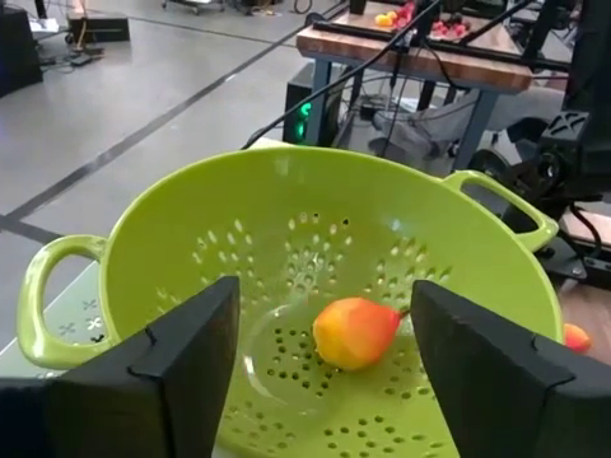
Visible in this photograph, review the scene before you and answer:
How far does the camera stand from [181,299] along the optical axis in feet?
0.542

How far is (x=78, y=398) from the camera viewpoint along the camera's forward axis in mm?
38

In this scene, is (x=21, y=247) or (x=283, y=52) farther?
(x=283, y=52)

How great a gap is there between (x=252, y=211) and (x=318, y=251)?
3.9 centimetres

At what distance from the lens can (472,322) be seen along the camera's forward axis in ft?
0.264

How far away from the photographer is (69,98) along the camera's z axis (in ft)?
9.347

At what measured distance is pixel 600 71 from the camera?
39.7cm

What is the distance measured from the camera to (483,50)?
152.0cm

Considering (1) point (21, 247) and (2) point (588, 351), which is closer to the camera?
(2) point (588, 351)

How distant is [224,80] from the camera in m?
3.515

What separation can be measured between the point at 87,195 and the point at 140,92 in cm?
146.1

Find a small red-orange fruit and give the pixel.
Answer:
[354, 332]

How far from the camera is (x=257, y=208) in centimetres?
19.8

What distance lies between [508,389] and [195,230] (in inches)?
5.51

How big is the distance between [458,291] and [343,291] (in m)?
0.055

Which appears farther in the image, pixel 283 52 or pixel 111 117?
pixel 283 52

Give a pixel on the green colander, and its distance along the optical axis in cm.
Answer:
(199, 242), 18.1 cm

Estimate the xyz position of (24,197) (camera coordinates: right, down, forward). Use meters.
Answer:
(-1.313, -0.146, 1.868)

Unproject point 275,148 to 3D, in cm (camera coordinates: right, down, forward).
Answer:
(-1.4, -3.7, 19.2)
